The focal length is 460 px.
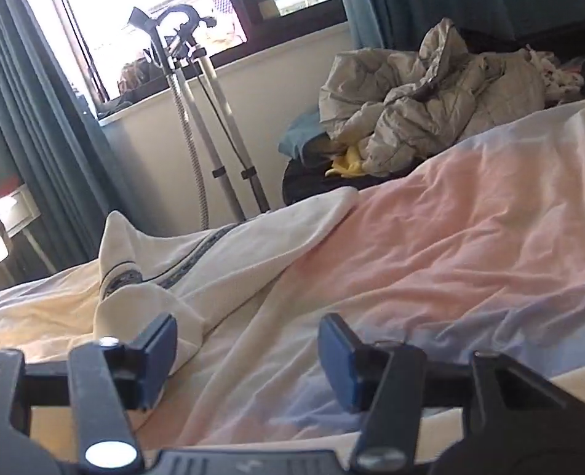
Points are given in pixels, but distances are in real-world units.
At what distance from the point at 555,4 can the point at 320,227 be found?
148.9 cm

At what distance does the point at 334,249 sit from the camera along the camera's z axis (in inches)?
21.13

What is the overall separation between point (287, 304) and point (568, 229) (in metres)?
0.31

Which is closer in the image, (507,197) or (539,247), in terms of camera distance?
(539,247)

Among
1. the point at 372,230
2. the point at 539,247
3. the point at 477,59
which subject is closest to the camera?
the point at 539,247

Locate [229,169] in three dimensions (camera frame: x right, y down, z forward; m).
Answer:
(-0.236, -0.255, 1.699)

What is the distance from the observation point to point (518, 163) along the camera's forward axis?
51.7 cm

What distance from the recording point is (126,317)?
15.52 inches

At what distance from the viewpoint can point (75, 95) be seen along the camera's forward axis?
167.9 cm

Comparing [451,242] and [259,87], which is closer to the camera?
[451,242]

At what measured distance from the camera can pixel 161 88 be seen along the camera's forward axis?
5.879 feet

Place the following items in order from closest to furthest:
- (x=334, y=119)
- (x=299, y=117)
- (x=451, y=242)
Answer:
(x=451, y=242)
(x=334, y=119)
(x=299, y=117)

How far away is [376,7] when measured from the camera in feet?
4.48

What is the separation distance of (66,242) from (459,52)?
177.0 cm

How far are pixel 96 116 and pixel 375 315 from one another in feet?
5.75

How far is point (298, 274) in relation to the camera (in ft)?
1.69

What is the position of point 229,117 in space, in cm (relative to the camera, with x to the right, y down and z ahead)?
(-18.8, -36.2, 134.3)

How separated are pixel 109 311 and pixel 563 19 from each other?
176.4 centimetres

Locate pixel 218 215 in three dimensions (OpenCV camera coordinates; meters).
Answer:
(-0.305, -0.090, 1.882)

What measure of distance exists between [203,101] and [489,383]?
1.69 m

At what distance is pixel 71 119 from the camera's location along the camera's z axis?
171.5 centimetres

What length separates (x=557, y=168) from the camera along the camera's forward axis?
0.49 m

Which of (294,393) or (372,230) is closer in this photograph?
(294,393)
